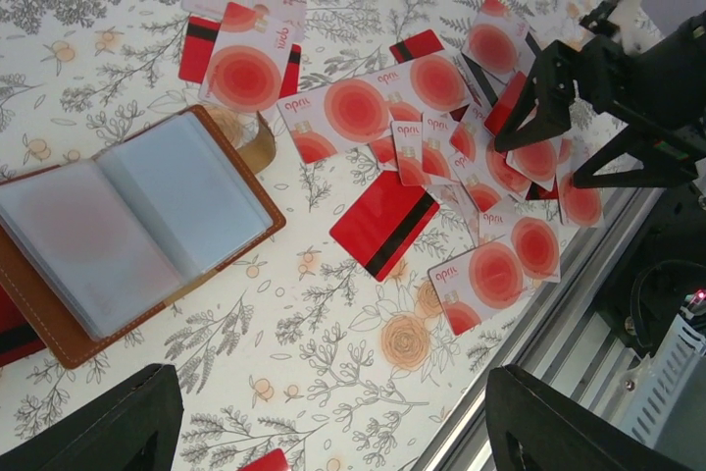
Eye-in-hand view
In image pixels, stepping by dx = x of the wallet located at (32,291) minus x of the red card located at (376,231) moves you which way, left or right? left
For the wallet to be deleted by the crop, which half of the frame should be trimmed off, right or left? left
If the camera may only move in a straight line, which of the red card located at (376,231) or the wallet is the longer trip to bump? the red card
